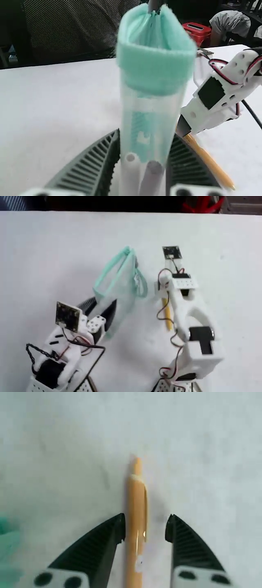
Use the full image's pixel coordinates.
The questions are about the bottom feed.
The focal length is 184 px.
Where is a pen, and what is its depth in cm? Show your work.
Position in the image: (136, 510)
Endpoints: (126, 522), (147, 522)
Size in pixels = 147 - 126 = 21 px
Actual size ≈ 1.6 cm
Distance = focal length * actual size / size in pixels = 184 * 1.6 / 21 = 14.0 cm
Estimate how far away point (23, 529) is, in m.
0.141
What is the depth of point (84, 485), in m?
0.137
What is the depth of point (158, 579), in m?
0.143
